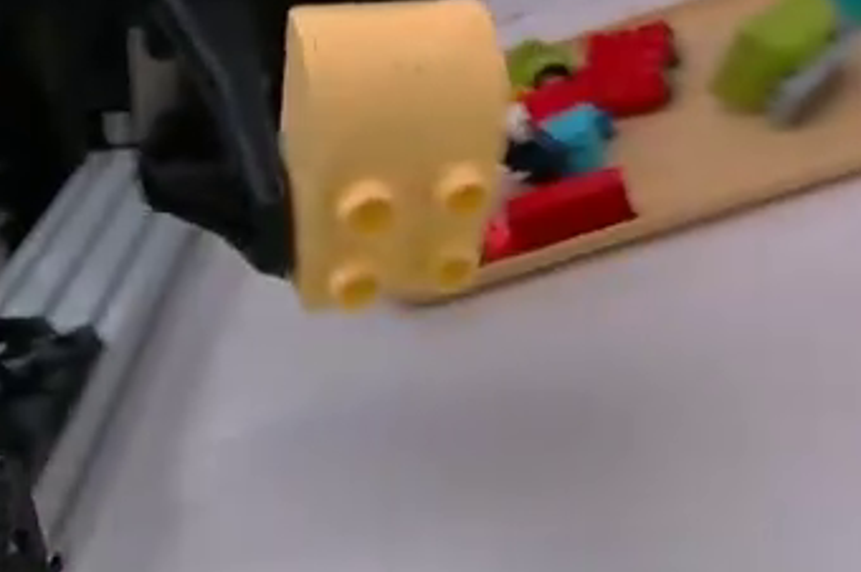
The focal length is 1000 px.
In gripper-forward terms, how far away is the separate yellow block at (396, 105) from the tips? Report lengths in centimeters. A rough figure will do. 7 centimeters
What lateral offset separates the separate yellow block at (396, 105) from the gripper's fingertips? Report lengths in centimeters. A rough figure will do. left: 2 centimeters
